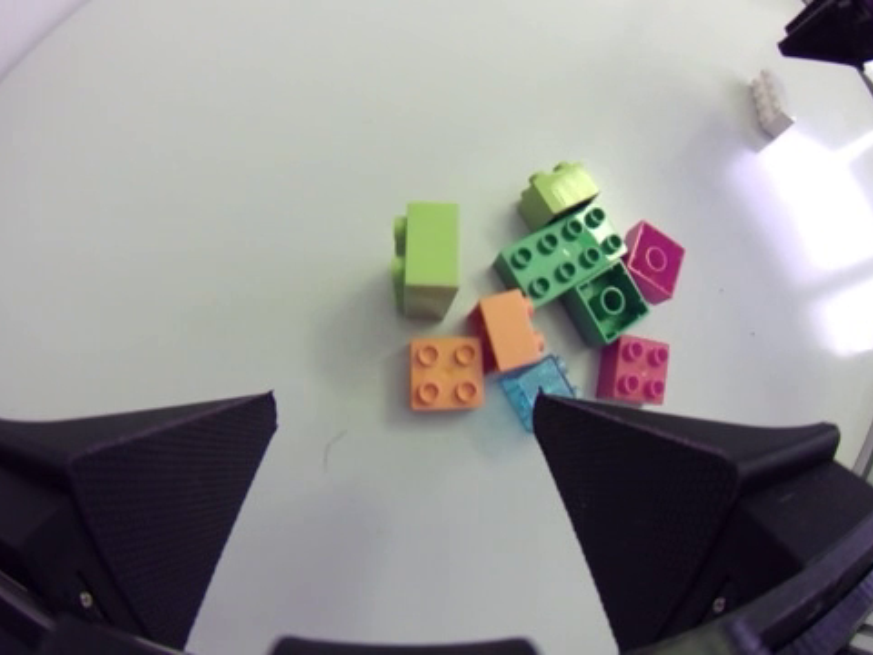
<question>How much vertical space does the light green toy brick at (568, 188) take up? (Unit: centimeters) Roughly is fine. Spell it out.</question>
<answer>three centimetres</answer>
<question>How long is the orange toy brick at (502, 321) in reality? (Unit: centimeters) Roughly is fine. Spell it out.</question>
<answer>three centimetres</answer>
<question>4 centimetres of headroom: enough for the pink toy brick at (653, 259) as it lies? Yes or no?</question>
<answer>yes</answer>
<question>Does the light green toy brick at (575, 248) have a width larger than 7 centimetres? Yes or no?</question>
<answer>no</answer>
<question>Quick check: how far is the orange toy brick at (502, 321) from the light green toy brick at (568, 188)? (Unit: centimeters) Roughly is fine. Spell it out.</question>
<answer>seven centimetres</answer>
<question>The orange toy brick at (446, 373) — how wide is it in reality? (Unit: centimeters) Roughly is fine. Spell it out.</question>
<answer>three centimetres</answer>
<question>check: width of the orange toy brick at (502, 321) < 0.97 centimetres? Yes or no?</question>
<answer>no</answer>
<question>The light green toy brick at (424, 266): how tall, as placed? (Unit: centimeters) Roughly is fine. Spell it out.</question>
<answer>six centimetres</answer>
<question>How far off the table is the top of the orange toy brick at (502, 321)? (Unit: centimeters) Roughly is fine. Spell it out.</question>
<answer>three centimetres</answer>
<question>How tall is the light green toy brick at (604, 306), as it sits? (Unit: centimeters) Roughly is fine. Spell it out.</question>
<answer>two centimetres</answer>
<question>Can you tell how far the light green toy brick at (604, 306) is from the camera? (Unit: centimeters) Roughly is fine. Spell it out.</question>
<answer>eighteen centimetres</answer>
